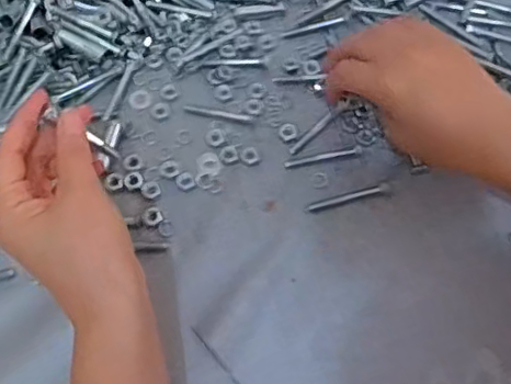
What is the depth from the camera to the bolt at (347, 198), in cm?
46.2
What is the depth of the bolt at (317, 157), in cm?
47.6
